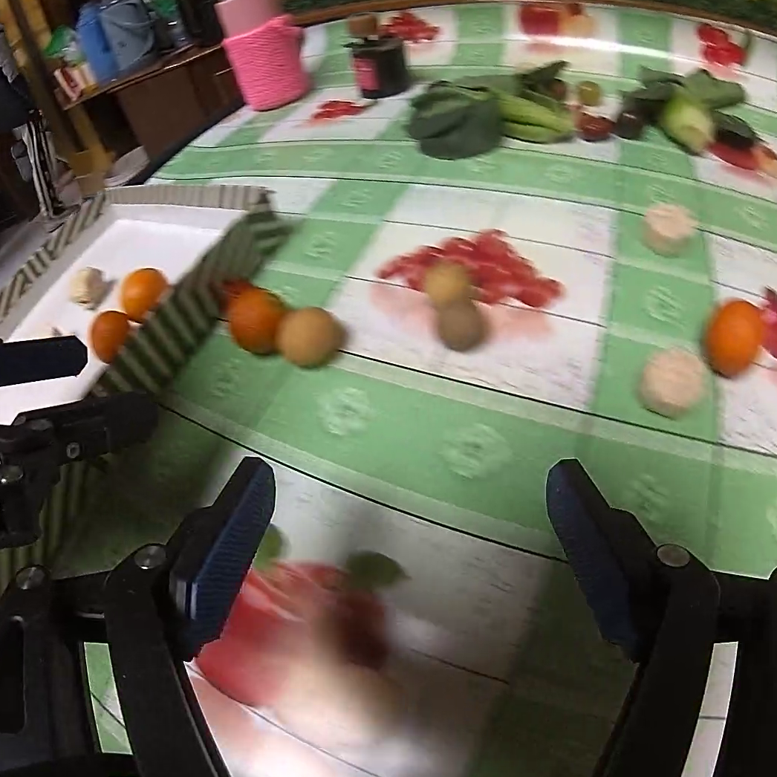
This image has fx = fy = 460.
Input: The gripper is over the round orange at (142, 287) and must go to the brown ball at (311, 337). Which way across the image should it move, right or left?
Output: right
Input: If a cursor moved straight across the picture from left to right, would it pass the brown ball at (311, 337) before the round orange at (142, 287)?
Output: no
